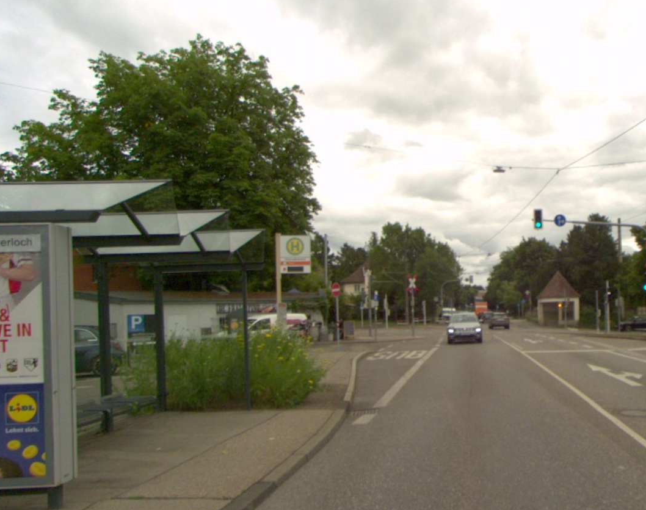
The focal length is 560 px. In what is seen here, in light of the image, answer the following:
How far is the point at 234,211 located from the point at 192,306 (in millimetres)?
5060

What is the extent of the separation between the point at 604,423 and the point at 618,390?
358 centimetres

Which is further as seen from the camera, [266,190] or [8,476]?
[266,190]

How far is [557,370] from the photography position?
46.0 ft

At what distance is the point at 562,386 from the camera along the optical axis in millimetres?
10944

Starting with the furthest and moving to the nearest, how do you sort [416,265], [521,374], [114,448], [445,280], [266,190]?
1. [416,265]
2. [445,280]
3. [266,190]
4. [521,374]
5. [114,448]

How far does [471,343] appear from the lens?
2872cm

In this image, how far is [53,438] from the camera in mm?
4851

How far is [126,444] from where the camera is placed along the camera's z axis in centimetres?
793

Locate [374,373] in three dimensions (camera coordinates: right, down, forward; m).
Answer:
(1.64, 3.55, 16.64)

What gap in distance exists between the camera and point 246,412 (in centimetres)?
919

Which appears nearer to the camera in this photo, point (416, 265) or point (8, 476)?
point (8, 476)

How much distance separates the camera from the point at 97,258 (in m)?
6.51

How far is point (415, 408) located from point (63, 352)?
654 cm

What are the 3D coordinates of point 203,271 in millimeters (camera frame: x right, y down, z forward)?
(-1407, 248, 7897)

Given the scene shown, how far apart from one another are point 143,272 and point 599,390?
8530mm

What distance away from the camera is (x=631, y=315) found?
5423 centimetres

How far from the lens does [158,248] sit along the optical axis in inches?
250

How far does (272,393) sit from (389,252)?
6811cm

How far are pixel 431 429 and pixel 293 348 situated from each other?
3.90 meters

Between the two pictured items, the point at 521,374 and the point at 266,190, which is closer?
the point at 521,374

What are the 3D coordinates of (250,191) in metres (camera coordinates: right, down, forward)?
(-3.31, -3.23, 32.39)

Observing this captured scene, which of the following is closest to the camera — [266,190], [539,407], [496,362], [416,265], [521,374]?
[539,407]
